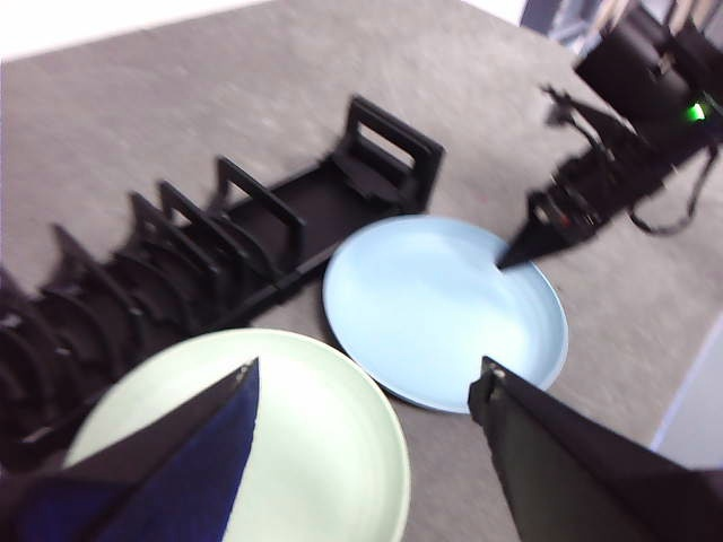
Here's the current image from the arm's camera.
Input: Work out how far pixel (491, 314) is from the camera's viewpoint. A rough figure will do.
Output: The depth is 0.45 m.
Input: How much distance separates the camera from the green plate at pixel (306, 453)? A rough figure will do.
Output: The camera is 0.35 m from the green plate at pixel (306, 453).
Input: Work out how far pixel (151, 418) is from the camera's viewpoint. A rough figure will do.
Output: Approximately 0.34 m.
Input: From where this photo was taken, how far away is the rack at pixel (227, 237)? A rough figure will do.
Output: Looks like 0.38 m.
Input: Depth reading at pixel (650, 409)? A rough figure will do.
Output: Roughly 0.41 m from the viewpoint.
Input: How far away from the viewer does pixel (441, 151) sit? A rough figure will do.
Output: The camera is 0.48 m from pixel (441, 151).
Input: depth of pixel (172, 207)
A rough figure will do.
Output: 0.40 m from the camera.
